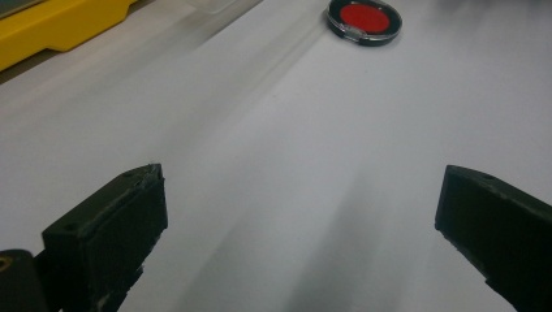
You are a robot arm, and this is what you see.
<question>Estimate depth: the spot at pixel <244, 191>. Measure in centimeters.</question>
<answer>~14.5 cm</answer>
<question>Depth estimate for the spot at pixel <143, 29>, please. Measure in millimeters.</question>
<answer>~208 mm</answer>
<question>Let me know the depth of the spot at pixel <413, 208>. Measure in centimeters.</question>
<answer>~14.7 cm</answer>
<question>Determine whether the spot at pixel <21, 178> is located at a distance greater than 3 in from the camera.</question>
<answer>Yes</answer>
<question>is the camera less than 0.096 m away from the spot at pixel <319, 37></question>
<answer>No</answer>
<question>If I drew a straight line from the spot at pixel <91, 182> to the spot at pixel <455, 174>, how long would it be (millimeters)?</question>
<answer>~155 mm</answer>
